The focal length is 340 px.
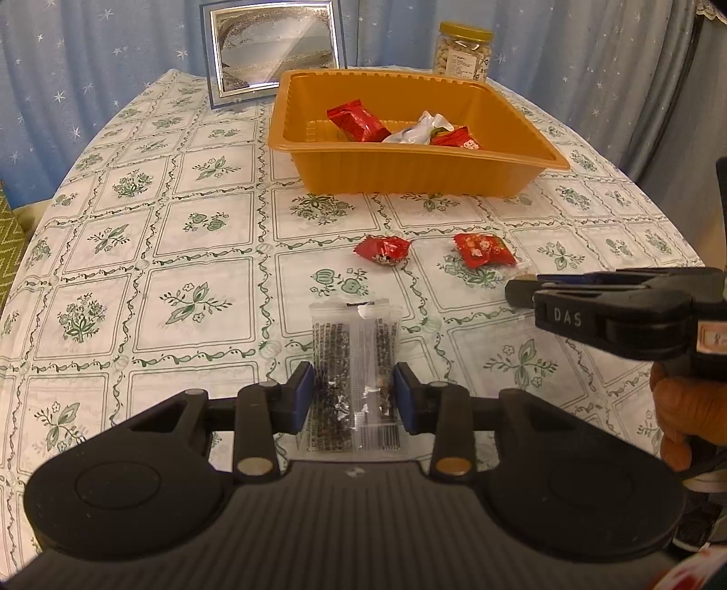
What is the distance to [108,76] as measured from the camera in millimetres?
508

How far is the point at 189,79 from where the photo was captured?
533 millimetres

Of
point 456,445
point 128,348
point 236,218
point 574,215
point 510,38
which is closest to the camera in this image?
point 456,445

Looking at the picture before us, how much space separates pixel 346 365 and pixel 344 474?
0.091 metres

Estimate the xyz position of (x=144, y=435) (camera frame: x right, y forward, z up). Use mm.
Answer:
(-49, 62, -34)

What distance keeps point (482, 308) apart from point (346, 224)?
0.124m

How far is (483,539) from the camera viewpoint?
0.040 meters

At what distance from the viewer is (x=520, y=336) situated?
0.680 ft

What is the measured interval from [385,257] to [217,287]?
4.56 inches

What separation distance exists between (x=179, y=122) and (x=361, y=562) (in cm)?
51.9

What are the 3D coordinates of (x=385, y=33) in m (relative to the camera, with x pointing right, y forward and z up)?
(0.073, 0.629, 0.594)

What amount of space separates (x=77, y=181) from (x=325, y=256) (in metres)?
0.346

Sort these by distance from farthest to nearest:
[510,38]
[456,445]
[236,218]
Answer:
[510,38] > [236,218] > [456,445]

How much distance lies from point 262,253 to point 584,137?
1.359 m

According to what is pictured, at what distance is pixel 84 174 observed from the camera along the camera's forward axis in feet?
1.016

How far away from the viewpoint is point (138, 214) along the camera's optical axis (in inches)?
10.49

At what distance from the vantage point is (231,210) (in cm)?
27.3

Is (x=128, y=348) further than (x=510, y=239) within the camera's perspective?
No

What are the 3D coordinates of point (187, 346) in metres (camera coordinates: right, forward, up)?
(-0.103, 0.188, -0.037)

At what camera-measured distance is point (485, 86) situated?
36.7 centimetres

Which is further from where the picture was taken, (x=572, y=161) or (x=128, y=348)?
(x=572, y=161)

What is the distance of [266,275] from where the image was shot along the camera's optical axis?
22.9 cm
